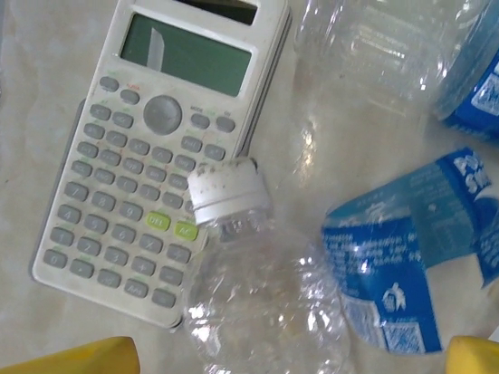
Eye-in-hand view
Which way must the camera pan, right or left, for the flat grey calculator at 136,181 to arrive at the middle of the frame?
Answer: left
Should a rope on the flat grey calculator at 136,181 be pulled rightwards to centre it in the frame?
Answer: yes
When a scanner sweeps this picture from top to bottom, does it reach the white cap at 230,191 later than the torn blue label at 417,254?
Answer: no
Were both items moved onto the same ray from the camera without changing their distances, which would be the occluded one, the torn blue label at 417,254 or the flat grey calculator at 136,181?
Answer: the flat grey calculator
Suppose a cable pulls the flat grey calculator at 136,181 and the torn blue label at 417,254 toward the lens at the same speed. Does the torn blue label at 417,254 arrive first?
Answer: yes
Which way should the torn blue label at 417,254 be pushed to move it toward the middle of the photo, right or left?
Answer: left
